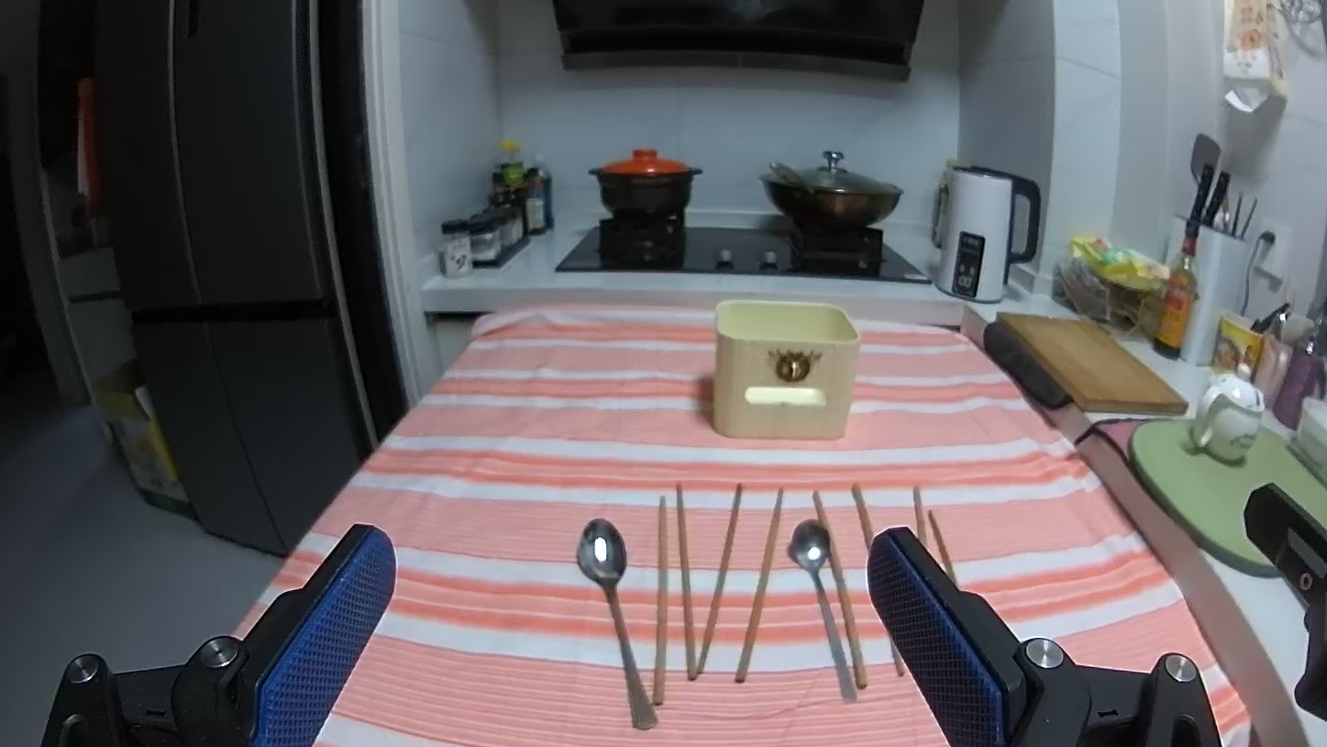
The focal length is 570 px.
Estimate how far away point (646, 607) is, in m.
0.418
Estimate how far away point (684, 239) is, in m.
1.289
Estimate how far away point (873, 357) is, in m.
0.822
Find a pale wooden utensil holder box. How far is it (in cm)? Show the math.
Position in the image: (782, 361)
Endpoints: (716, 368), (855, 374)
Size in the image = sqrt((855 - 716)^2 + (374 - 368)^2) = 139 px
Physical size: about 15.6 cm
Depth = focal length * physical size / size in the image = 570 * 15.6 / 139 = 64.0 cm
